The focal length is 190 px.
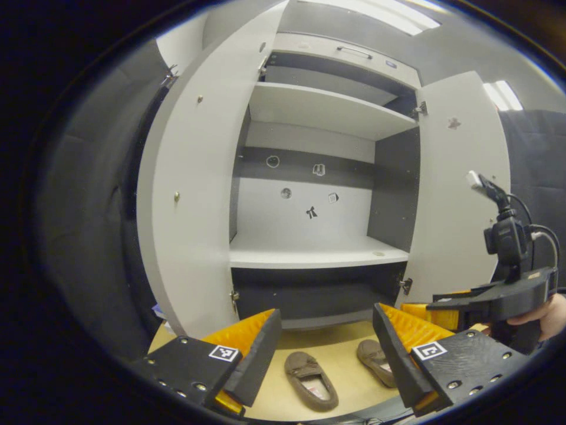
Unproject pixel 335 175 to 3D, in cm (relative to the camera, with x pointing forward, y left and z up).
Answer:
(61.0, -17.3, 14.3)

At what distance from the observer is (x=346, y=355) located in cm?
33.3

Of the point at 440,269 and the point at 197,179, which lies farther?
the point at 440,269

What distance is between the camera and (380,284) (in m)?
0.53

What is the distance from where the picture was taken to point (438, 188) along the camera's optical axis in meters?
0.35

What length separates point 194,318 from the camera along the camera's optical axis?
5.87 inches

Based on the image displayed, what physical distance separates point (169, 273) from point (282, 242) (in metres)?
0.39

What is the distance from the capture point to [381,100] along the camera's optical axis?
0.51 m

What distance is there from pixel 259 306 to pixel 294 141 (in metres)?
0.57

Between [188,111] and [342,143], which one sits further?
[342,143]

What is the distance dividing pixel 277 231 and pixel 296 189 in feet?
0.53

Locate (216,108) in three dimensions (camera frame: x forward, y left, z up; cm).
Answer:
(18.0, 8.6, 13.6)

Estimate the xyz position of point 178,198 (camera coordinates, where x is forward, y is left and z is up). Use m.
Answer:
(0.143, 0.090, 0.013)

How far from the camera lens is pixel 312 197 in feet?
1.96

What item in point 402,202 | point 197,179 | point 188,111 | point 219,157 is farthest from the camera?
point 402,202

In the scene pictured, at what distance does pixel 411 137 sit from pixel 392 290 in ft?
1.83

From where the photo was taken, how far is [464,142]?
250mm

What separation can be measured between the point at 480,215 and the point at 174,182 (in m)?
0.50

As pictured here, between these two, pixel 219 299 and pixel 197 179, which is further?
pixel 219 299

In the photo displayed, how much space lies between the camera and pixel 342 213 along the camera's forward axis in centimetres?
62.3

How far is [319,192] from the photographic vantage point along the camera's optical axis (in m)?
0.60

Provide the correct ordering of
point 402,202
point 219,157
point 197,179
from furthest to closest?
1. point 402,202
2. point 219,157
3. point 197,179

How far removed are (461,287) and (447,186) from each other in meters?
0.28
